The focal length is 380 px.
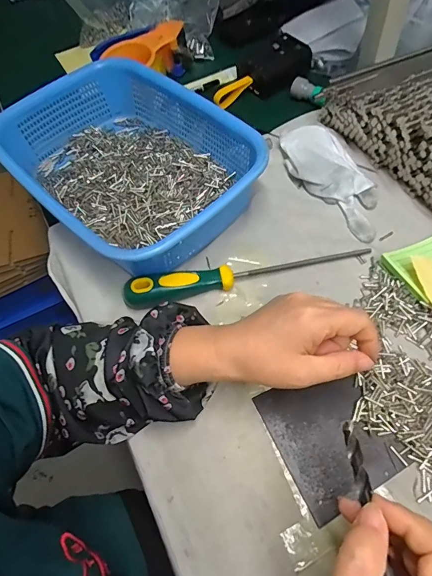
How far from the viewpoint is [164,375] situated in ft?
0.950

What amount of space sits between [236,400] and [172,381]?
0.225ft

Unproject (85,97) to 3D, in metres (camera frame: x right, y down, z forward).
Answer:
(-0.165, -0.242, 0.495)

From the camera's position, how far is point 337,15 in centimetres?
56.4

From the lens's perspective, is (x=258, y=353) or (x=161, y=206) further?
(x=161, y=206)

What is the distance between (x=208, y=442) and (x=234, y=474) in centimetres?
3.2

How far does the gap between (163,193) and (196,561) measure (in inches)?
13.69

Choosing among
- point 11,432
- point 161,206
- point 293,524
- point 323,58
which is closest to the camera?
point 11,432

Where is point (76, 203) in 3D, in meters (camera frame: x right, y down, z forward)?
(-0.159, -0.096, 0.443)

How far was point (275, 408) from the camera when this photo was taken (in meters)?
0.326

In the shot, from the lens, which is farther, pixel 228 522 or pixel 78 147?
pixel 78 147

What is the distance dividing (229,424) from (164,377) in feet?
0.253

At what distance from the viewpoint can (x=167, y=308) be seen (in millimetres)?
318

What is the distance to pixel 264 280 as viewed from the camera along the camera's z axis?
0.393 meters

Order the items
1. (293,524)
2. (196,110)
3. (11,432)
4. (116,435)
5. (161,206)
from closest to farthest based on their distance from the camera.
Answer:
(11,432) → (293,524) → (116,435) → (161,206) → (196,110)

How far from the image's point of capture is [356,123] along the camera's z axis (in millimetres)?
443

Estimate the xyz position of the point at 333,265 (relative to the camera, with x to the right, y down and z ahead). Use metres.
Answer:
(0.121, -0.023, 0.395)

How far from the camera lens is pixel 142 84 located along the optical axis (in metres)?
0.489

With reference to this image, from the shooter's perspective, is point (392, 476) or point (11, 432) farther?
point (392, 476)

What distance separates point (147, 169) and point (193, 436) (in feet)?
0.981

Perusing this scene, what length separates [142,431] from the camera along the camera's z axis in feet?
1.065

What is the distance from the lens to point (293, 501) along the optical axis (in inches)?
11.50

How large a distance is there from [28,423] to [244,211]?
298 mm
